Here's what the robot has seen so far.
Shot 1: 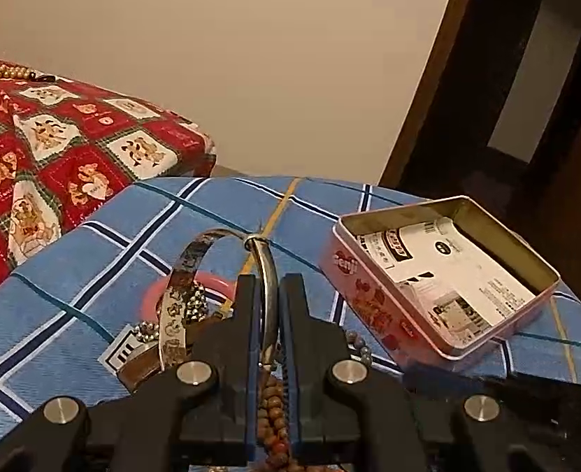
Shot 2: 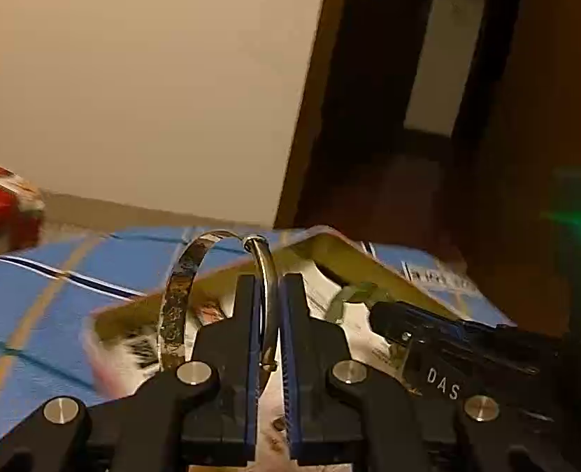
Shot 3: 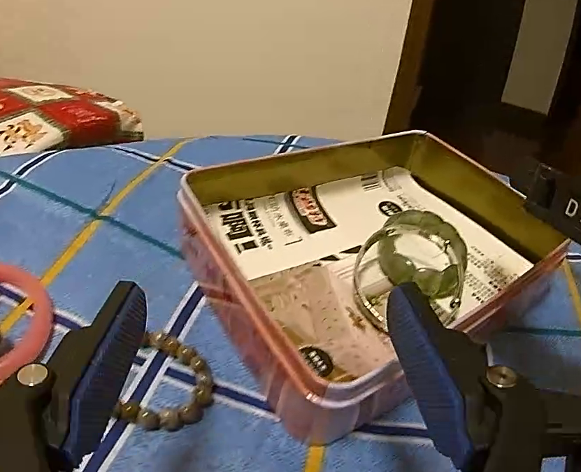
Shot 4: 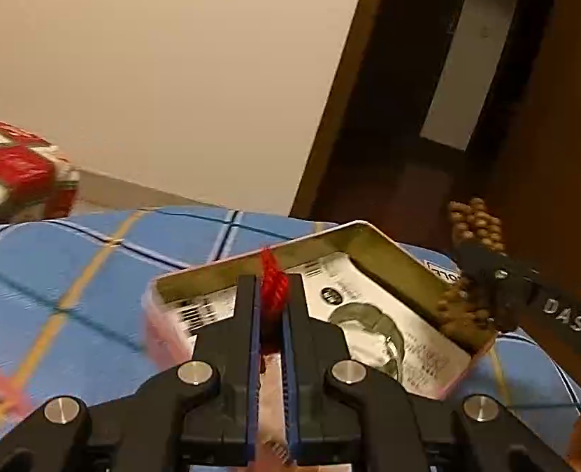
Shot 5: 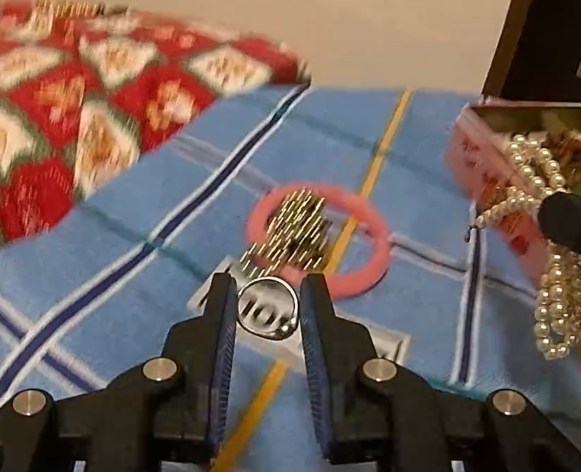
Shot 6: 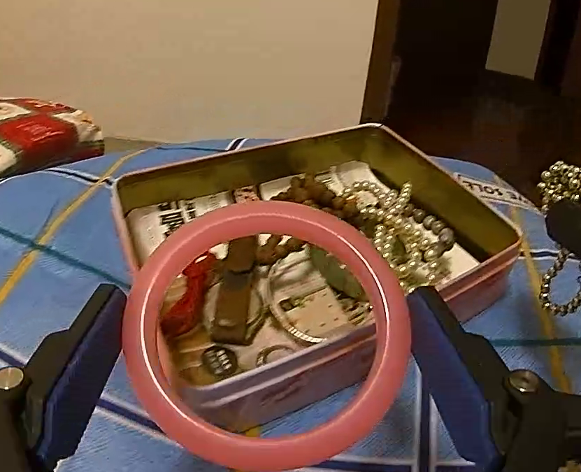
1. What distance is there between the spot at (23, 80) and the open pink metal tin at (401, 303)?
roughly 161.5 centimeters
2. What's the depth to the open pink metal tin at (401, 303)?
I'd estimate 11.4 centimeters.
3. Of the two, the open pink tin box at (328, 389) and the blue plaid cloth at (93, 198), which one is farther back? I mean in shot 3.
It's the blue plaid cloth.
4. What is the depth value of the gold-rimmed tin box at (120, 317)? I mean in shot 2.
It's 23.1 centimeters away.
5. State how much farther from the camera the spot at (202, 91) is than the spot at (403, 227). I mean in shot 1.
I'd say 96.4 centimeters.
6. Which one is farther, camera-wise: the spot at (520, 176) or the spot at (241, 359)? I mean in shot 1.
The spot at (520, 176) lies farther out.
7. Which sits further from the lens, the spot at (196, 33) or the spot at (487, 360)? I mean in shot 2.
I'd go with the spot at (196, 33).
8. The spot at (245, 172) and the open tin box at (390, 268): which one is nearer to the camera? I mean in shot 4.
The nearer one is the open tin box at (390, 268).
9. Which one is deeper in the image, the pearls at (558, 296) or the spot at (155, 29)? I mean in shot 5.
The spot at (155, 29) is further away.
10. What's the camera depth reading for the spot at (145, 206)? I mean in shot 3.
Roughly 26.7 centimeters.
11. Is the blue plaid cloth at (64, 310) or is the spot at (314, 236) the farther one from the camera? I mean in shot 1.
I think the spot at (314, 236).
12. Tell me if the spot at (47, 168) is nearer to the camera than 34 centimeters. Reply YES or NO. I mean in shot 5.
YES
